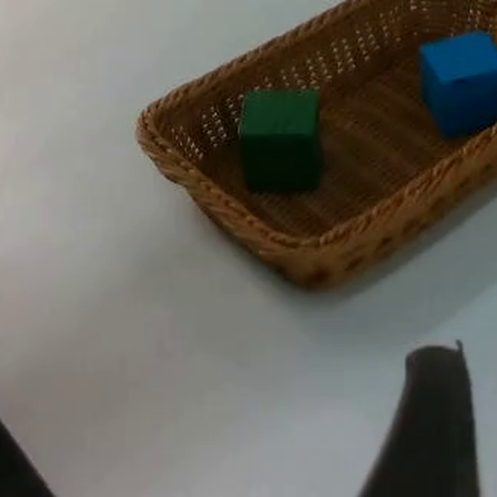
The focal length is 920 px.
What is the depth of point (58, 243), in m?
0.61
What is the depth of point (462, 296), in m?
0.56
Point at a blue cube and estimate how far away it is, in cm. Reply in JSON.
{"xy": [467, 79], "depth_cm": 62.7}
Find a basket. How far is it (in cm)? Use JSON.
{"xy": [393, 178], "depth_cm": 63.0}
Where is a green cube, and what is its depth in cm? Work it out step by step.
Position in the image: (279, 118)
Opposite edges: (281, 90), (281, 191)
Span in pixels = 191 − 90 = 101 px
Physical span ≈ 6.8 cm
Depth = focal length × physical span / span in pixels = 920 × 6.8 / 101 = 61.9 cm
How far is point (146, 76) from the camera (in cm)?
75.0
